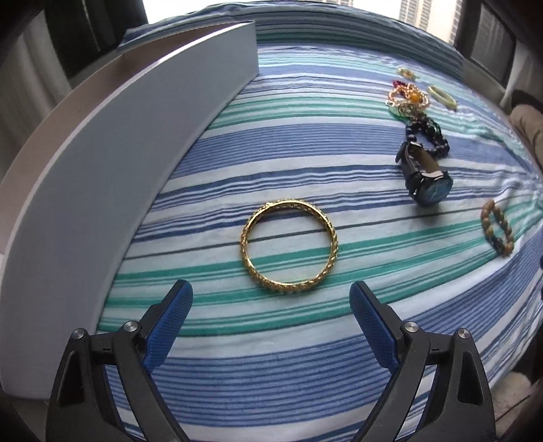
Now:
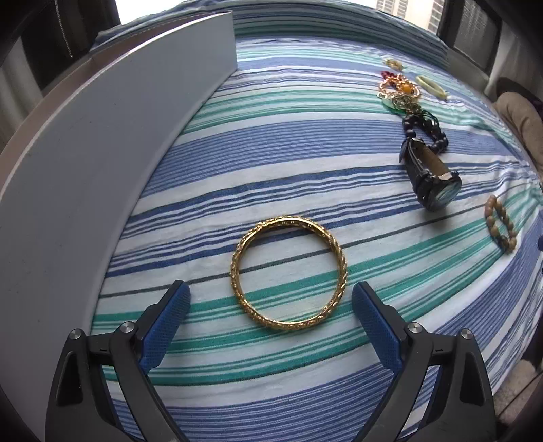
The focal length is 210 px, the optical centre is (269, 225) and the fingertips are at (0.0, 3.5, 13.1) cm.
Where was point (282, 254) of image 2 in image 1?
[285, 229]
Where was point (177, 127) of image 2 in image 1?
[202, 124]
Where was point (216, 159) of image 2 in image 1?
[235, 151]
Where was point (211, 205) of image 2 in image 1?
[229, 188]
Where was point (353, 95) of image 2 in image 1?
[362, 102]
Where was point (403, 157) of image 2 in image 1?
[399, 158]
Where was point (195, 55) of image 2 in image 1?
[221, 61]
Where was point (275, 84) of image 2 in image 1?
[292, 90]
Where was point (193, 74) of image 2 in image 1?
[219, 79]
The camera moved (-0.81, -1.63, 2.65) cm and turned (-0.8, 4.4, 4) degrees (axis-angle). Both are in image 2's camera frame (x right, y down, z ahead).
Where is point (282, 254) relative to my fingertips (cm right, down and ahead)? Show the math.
Match in image 1: (285, 229)
Lens distortion: small
With the camera's turn undone = (285, 229) rotated by (0.8, -4.4, -4) degrees = (269, 226)
Shift in y = 226 − 254 = -28 px
Pixels from centre = 226 − 225 = 1 px
Depth = (focal length × move down − pixels from centre × move ahead) / shift = (210 × (-1.63) − 1 × 2.65) / (-28) = (-342.3 − 2.65) / (-28) = -344.95 / (-28) = 12.3 cm
Right of the camera = (x − centre x) × depth / focal length = (282 − 269) × 12.3 / 210 = 0.8 cm
Down from the camera = (y − centre y) × depth / focal length = (254 − 225) × 12.3 / 210 = 1.7 cm
From the fingertips = (right, down, depth) − fingertips = (0.8, 1.7, 12.3) − (0.0, 3.5, 13.1) = (0.8, -1.8, -0.8) cm
Between the fingers? no
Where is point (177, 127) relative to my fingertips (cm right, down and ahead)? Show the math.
Match in image 1: (202, 124)
Lens distortion: too large to triangulate
Depth by eye ≈ 16.7 cm
Right of the camera ≈ -8.6 cm
Down from the camera ≈ -9.1 cm
From the fingertips = (right, down, depth) − fingertips = (-8.6, -9.1, 16.7) − (0.0, 3.5, 13.1) = (-8.6, -12.6, 3.6) cm
Between the fingers? no
